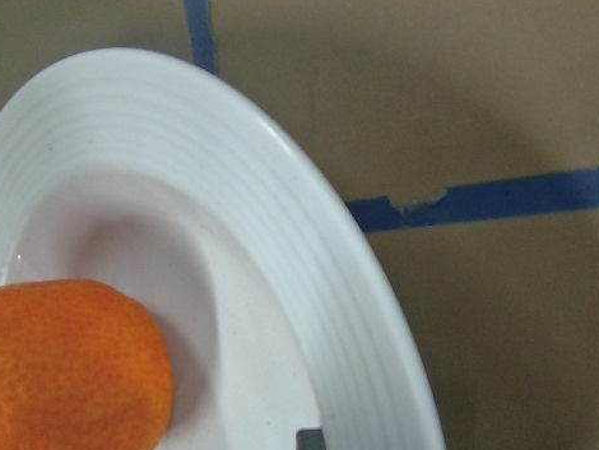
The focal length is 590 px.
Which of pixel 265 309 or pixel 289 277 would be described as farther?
pixel 265 309

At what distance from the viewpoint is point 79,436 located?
0.147 m

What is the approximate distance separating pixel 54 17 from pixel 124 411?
0.485 feet

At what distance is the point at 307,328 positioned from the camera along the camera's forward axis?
0.433 ft

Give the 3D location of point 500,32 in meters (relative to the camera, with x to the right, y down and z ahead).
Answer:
(0.051, -0.049, 0.153)

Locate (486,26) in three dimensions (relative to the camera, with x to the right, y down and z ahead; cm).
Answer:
(4.7, -5.1, 15.4)

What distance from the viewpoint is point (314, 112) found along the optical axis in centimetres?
17.9

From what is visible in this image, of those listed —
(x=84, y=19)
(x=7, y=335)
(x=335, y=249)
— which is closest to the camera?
(x=335, y=249)

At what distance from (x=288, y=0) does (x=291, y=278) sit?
9.0 cm

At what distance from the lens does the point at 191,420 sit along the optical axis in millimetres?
182

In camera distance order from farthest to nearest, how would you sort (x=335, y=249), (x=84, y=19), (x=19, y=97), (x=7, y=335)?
1. (x=84, y=19)
2. (x=19, y=97)
3. (x=7, y=335)
4. (x=335, y=249)

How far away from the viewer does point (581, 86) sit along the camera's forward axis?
0.479 feet

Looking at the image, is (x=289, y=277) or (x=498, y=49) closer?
(x=289, y=277)

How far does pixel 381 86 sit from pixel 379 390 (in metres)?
0.088

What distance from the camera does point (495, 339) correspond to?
0.529 ft

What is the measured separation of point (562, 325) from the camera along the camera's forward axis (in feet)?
0.506

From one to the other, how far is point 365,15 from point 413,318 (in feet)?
0.283

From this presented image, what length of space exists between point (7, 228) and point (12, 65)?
0.076 meters

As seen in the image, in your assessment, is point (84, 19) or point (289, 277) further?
point (84, 19)

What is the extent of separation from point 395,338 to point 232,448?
0.080m

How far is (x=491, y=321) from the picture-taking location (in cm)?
16.1

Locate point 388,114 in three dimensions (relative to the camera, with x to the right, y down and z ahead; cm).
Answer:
(2.5, -3.1, 16.9)

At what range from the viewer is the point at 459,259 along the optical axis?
0.163 meters
